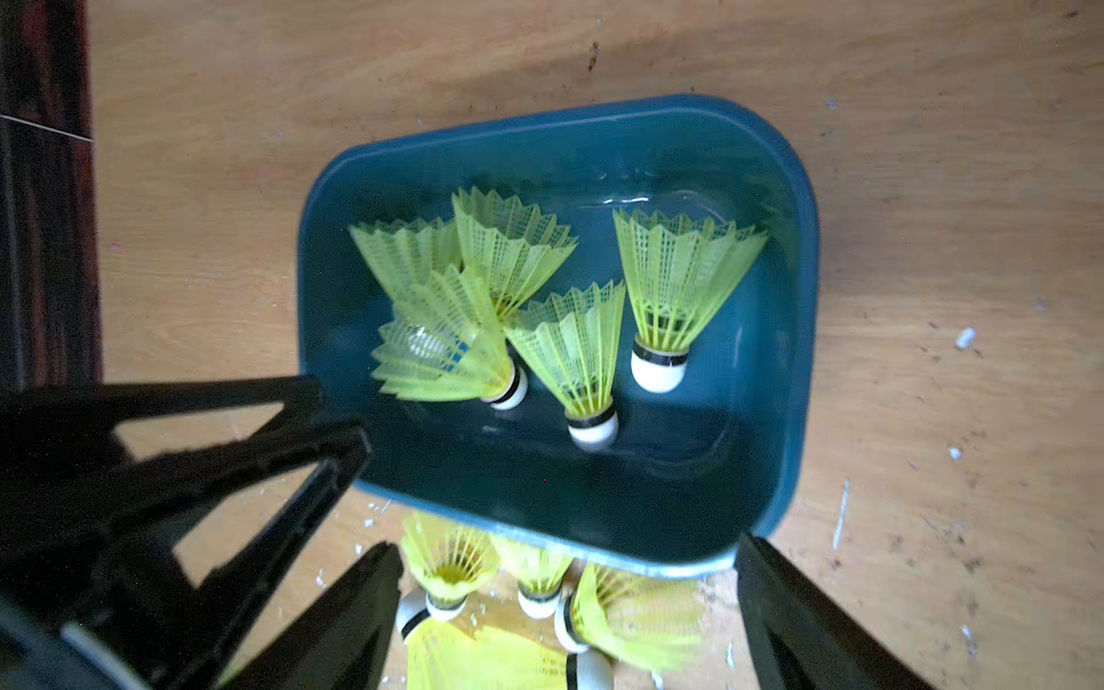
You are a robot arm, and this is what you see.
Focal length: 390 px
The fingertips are 12 cm off the table.
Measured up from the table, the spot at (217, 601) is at 15 cm.
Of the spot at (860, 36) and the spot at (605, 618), the spot at (860, 36) is lower.
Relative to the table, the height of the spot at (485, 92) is 0 cm.
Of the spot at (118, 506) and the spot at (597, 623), the spot at (597, 623) is lower.
